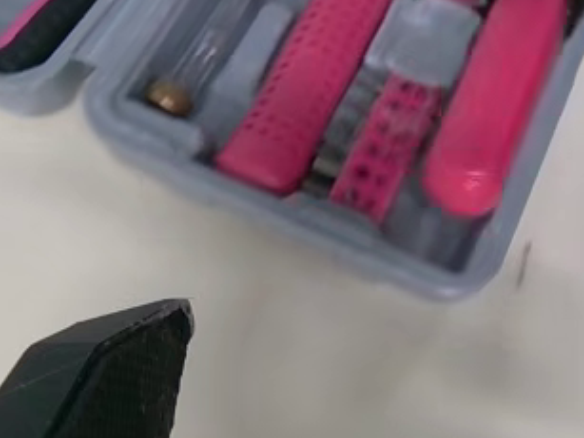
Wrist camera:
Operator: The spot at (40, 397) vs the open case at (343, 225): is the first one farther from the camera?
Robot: Nope.
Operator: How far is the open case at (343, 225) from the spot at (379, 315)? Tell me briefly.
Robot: Approximately 2.6 cm.
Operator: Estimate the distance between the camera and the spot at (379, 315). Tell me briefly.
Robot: The depth is 19.5 cm.
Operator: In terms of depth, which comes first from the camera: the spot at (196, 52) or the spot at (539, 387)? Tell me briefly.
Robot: The spot at (539, 387) is closer to the camera.
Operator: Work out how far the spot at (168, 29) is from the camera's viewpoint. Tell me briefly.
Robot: Estimated at 21.7 cm.
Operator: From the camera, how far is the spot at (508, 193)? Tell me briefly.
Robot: About 19.3 cm.
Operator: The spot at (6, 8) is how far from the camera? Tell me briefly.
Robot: The camera is 22.1 cm from the spot at (6, 8).
